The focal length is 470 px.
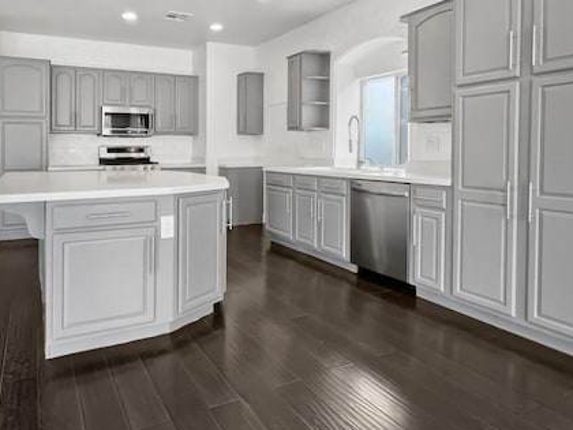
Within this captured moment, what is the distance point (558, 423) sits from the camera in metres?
2.11

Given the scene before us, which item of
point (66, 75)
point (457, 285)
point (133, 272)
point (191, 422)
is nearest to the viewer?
point (191, 422)

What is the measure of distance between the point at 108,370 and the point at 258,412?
2.78 ft

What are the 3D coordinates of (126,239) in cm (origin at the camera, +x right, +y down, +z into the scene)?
(-90, 14, 255)

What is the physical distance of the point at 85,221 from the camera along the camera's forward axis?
2412 mm

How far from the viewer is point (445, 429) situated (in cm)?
200

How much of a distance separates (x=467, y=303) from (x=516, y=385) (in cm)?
95

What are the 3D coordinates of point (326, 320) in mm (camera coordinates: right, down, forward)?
(266, 728, 3291)

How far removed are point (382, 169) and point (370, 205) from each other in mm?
938

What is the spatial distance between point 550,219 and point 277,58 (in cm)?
496

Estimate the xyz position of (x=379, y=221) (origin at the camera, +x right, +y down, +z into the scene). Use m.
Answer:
(0.78, 0.06, 4.16)

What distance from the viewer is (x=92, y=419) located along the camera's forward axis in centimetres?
188

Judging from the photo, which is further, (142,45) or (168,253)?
(142,45)

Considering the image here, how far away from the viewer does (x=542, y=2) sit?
9.37 feet

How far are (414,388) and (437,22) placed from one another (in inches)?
110

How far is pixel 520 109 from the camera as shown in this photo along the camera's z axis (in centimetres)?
298

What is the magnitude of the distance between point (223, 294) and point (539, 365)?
192 cm

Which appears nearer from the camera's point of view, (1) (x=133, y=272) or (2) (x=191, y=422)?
(2) (x=191, y=422)

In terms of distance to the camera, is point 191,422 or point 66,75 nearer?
point 191,422

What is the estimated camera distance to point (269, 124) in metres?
7.17

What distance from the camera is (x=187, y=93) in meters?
7.31

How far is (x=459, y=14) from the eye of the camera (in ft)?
11.0

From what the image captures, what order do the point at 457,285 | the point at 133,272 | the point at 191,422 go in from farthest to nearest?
the point at 457,285 > the point at 133,272 > the point at 191,422
